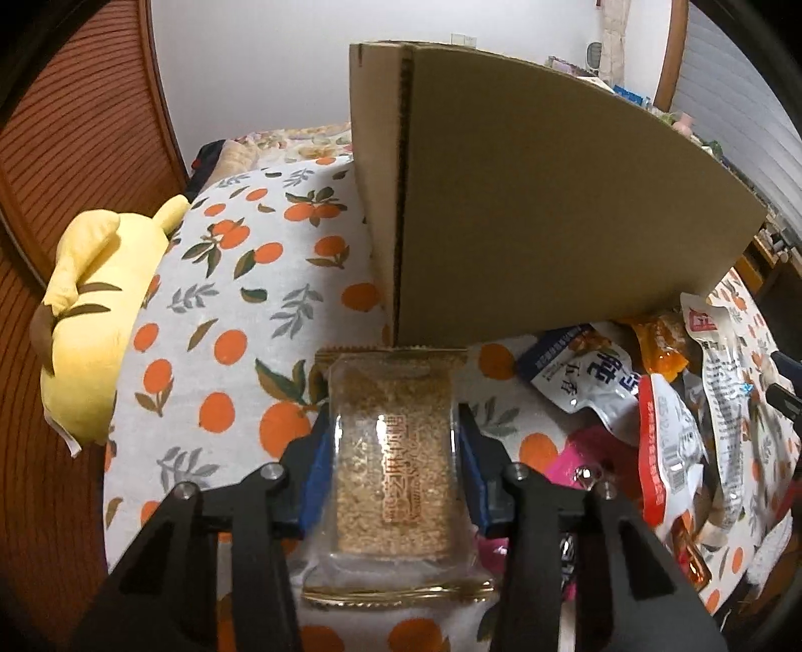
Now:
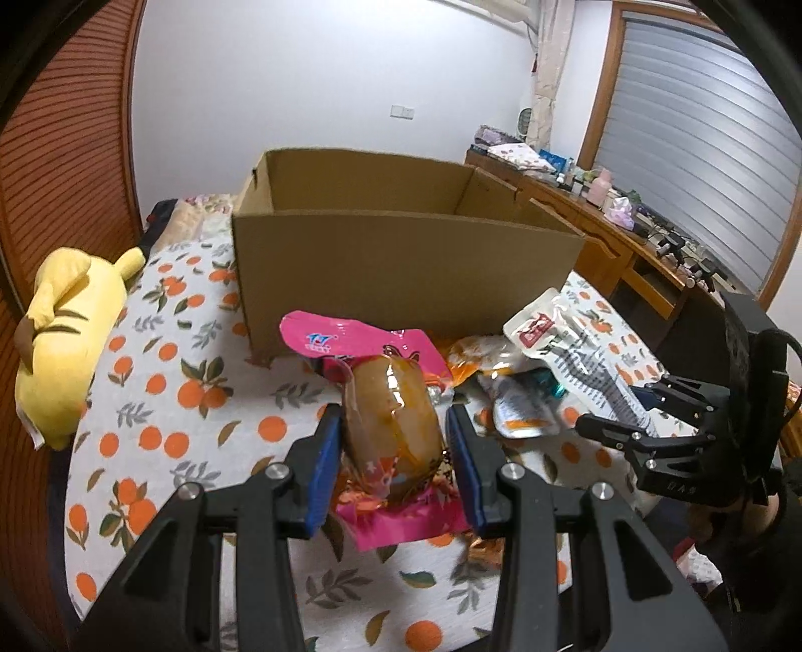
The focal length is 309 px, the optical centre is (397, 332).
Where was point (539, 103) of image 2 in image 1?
[609, 37]
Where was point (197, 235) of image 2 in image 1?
[254, 169]
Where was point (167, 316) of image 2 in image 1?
[222, 282]
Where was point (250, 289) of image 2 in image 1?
[424, 237]
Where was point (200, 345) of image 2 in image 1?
[288, 332]
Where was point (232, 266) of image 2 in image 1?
[318, 198]
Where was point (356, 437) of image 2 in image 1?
moved
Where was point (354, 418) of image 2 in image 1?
moved
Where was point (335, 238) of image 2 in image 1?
[611, 155]
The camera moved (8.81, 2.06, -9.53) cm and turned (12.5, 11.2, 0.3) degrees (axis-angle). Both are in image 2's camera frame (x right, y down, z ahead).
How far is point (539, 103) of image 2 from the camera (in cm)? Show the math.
Same point in image 1: (609, 37)
Lens distortion: too large to triangulate
Estimated depth ≈ 154.5 cm
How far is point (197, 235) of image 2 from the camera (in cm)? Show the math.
Same point in image 1: (254, 169)
Lens distortion: too large to triangulate
Estimated depth ≈ 82.7 cm
